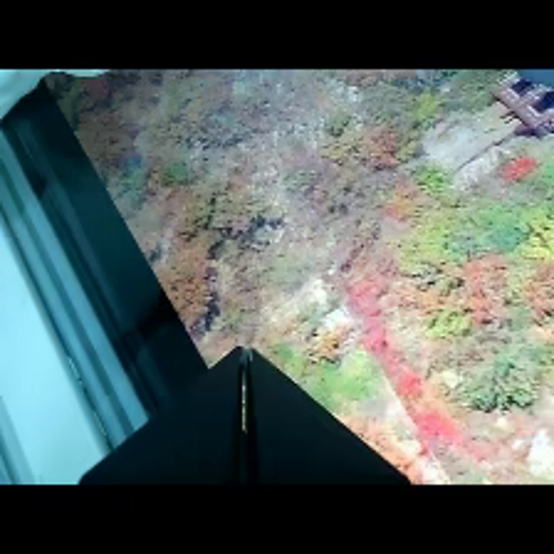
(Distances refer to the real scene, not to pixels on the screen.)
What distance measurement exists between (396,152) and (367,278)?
113mm

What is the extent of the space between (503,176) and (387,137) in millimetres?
97

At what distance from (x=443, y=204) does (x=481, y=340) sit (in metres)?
0.111

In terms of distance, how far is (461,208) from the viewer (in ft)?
1.416

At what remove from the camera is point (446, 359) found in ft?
1.306

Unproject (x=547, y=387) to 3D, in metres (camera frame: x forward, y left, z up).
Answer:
(0.376, -0.204, -0.054)

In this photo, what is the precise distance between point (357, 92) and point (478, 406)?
28.3cm

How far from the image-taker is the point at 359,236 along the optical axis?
449 millimetres

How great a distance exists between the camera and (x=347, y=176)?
0.470 meters

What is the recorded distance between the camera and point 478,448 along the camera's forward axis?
37.4 cm

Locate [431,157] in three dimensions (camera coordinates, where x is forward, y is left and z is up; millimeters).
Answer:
(453, -154, 119)

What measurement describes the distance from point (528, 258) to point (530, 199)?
1.87 inches

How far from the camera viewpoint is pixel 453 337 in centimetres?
40.2

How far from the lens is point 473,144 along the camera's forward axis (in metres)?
0.446

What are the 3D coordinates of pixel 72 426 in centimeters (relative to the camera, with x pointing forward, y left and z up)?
(44.1, 12.9, -9.5)

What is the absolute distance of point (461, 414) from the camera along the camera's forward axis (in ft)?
1.259

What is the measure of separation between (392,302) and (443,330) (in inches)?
1.64

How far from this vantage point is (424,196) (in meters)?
0.444
